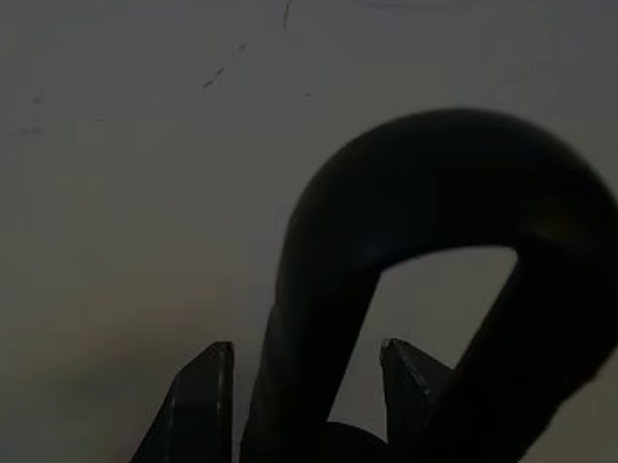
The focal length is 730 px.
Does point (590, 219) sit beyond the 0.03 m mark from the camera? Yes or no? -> yes
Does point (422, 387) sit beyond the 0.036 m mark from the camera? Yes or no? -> yes
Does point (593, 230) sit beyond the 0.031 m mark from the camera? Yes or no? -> yes
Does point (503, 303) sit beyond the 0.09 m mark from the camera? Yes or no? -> no
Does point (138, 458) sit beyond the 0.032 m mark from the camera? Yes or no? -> yes
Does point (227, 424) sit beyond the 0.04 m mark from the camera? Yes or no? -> yes
